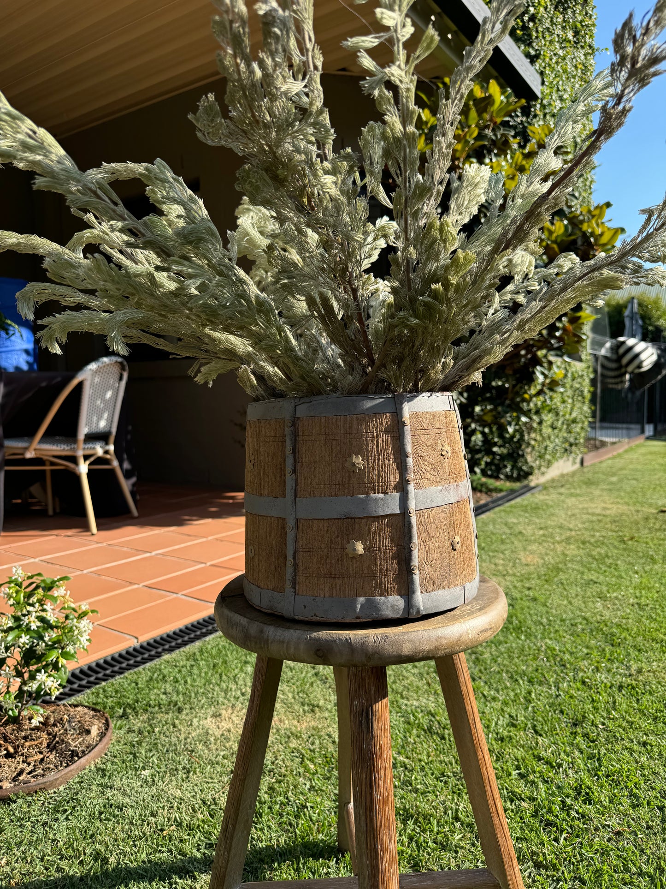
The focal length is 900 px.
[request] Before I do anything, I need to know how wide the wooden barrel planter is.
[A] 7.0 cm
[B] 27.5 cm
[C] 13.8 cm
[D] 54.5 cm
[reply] [B]
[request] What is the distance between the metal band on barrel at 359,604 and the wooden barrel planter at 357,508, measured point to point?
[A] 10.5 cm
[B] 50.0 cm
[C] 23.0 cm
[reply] [A]
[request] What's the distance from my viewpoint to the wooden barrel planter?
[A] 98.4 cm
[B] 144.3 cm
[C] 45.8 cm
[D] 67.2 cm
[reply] [A]
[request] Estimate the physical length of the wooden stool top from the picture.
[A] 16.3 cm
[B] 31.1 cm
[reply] [B]
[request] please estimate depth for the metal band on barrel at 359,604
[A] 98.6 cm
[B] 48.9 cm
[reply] [A]
